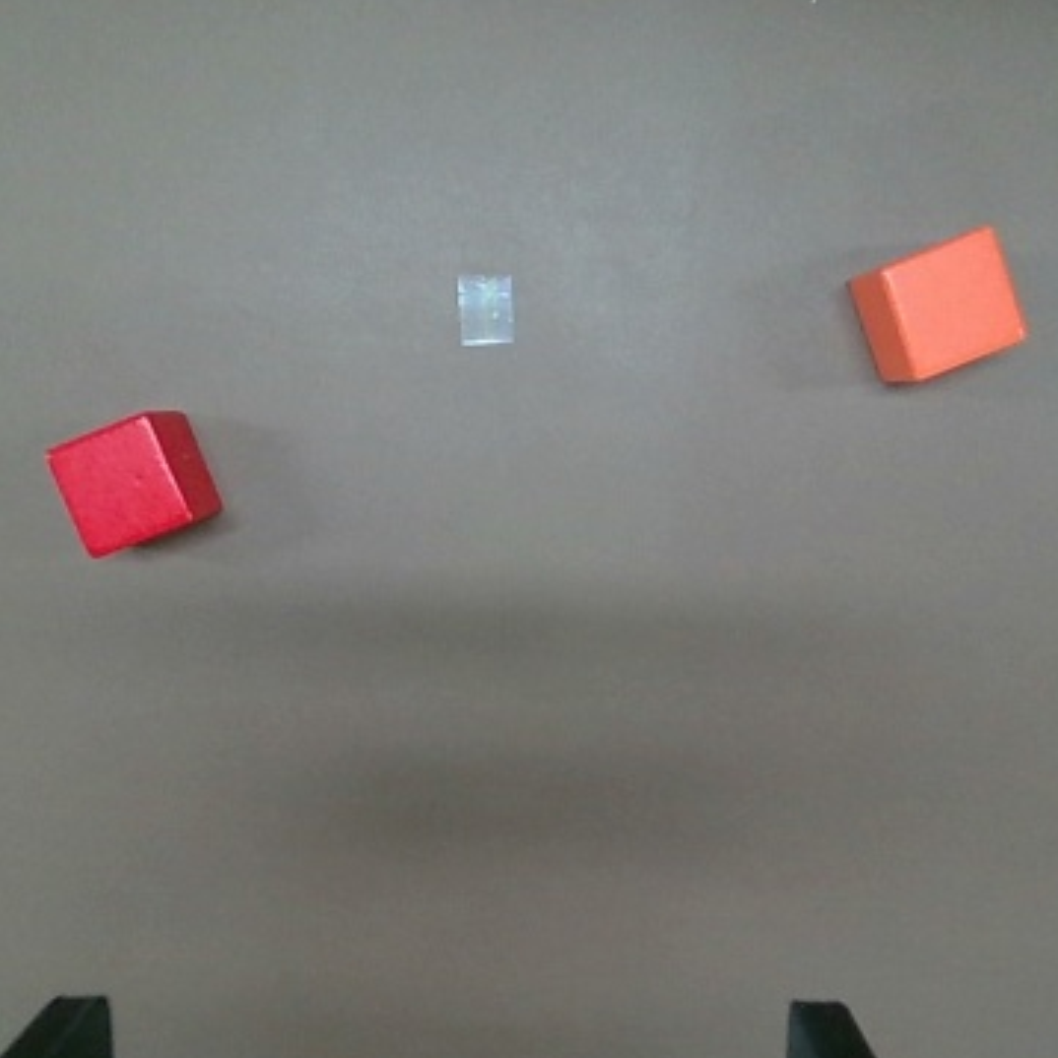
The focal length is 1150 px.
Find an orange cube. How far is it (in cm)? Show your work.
Pixel: (941, 308)
Endpoints: (866, 337), (1009, 282)
Apparent size = sqrt((1009 - 866)^2 + (337 - 282)^2) = 153 px
Physical size: about 6.1 cm
Distance from the camera = focal length * physical size / apparent size = 1150 * 6.1 / 153 = 45.8 cm
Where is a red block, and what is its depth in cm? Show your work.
Pixel: (134, 477)
Endpoints: (68, 506), (200, 455)
Apparent size = sqrt((200 - 68)^2 + (506 - 455)^2) = 142 px
Physical size: about 6.0 cm
Distance from the camera = focal length * physical size / apparent size = 1150 * 6.0 / 142 = 48.6 cm
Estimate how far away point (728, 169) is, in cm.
50.6
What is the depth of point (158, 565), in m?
0.537
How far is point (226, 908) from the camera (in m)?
0.564
